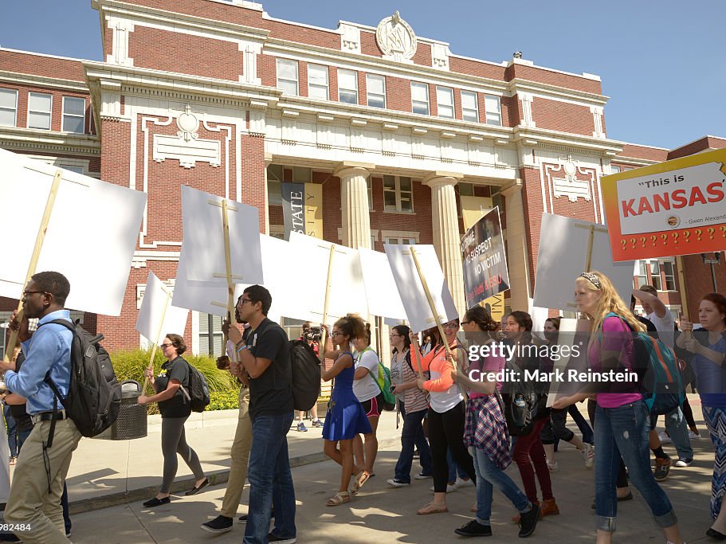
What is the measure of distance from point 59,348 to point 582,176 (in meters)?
28.7

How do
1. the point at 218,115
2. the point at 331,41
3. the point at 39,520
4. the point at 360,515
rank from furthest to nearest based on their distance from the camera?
the point at 331,41 → the point at 218,115 → the point at 360,515 → the point at 39,520

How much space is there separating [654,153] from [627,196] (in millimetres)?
34498

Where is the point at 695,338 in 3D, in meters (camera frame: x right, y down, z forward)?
(2.83, 0.57, 4.51)

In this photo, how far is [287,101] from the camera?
2300 centimetres

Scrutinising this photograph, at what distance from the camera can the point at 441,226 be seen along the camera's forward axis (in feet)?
83.9

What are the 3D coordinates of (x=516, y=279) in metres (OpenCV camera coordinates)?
(7.81, 0.37, 27.23)

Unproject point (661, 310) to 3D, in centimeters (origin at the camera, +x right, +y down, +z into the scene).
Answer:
(330, 42, 584)

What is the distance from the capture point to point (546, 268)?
6.89m

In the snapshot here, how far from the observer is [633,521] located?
182 inches

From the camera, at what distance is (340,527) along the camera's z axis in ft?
16.6

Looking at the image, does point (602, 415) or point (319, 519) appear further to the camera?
point (319, 519)

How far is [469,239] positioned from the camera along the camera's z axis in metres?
7.47

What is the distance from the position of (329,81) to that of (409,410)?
21.4 metres

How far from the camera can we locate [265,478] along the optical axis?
14.0 feet

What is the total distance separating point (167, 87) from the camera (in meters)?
20.8

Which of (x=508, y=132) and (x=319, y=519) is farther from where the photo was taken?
(x=508, y=132)

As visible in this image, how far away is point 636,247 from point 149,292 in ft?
22.2

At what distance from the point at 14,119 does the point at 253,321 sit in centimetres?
2521

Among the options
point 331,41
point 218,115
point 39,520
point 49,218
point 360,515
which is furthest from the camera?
point 331,41

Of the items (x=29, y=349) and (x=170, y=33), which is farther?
(x=170, y=33)

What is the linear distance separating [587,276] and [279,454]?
2.95 meters

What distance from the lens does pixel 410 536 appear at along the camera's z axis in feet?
15.3
